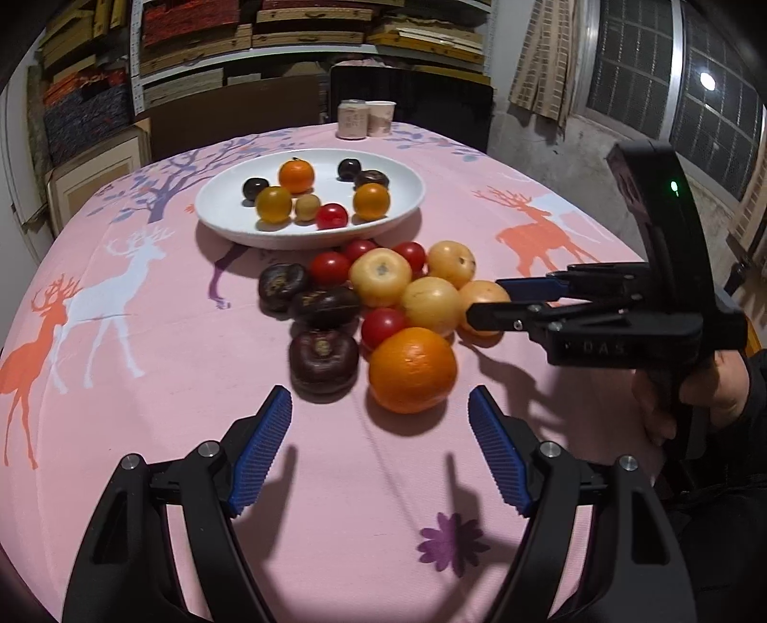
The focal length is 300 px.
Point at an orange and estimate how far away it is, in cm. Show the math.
Location: (412, 369)
Edge pixels: (370, 387), (454, 354)
Size in the image = sqrt((454 - 370)**2 + (387 - 354)**2) = 90 px
Physical size ~ 4.5 cm
Distance from the camera = focal length * physical size / size in the image = 300 * 4.5 / 90 = 15.0 cm
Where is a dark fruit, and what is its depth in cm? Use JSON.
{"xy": [323, 360], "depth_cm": 15.8}
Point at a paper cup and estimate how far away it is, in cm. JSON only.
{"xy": [381, 118], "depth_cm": 55.3}
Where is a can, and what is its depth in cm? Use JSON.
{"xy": [352, 120], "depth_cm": 52.5}
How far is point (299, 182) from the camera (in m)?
0.307
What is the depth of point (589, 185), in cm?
112.3
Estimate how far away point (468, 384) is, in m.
0.174
